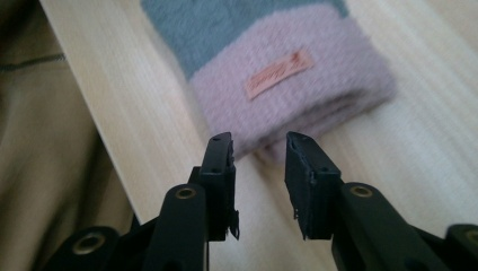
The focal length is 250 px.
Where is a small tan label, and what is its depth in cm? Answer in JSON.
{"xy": [298, 61], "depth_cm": 11.0}
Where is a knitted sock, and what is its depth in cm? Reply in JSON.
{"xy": [284, 67], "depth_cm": 11.2}
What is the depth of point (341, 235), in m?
0.069
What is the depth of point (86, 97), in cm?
17.5
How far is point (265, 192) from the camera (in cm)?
14.3
